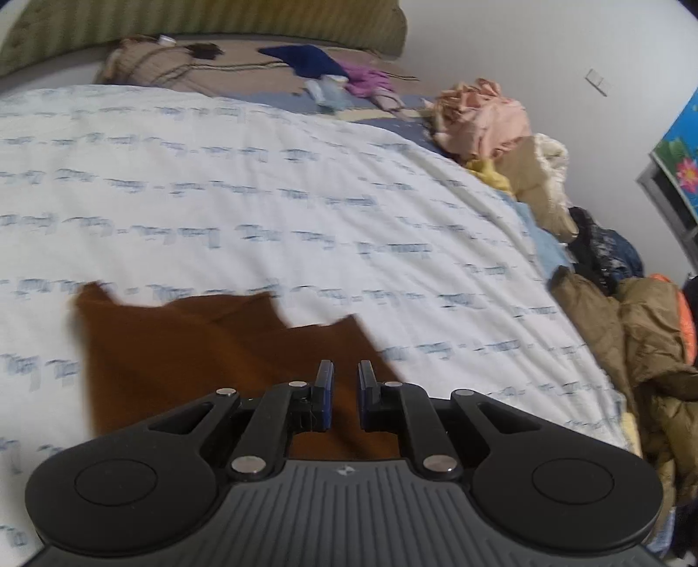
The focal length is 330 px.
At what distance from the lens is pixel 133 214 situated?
24.2cm

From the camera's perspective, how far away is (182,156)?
0.983ft

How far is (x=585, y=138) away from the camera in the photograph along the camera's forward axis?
4.136 ft

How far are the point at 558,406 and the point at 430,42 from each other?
6.866ft

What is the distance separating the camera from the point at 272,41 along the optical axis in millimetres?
878

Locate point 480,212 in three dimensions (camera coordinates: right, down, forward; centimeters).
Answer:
(22.9, -13.0, 50.1)

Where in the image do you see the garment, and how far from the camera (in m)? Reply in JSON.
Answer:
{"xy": [196, 349], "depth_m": 0.204}

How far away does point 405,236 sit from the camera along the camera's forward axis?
0.382 meters

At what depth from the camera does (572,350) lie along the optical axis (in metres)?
0.391

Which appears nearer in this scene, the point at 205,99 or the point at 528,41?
the point at 205,99

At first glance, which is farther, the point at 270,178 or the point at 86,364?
the point at 270,178

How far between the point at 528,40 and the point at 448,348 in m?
1.906

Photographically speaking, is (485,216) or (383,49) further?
(383,49)

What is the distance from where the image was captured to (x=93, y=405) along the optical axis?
14.7 cm

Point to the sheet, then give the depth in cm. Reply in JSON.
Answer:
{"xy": [262, 175], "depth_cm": 33.4}

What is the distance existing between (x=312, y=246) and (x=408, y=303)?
0.374 ft

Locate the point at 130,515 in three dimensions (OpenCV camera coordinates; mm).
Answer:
(-40, 42, 38)

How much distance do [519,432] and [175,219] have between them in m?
0.295

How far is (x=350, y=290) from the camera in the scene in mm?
302
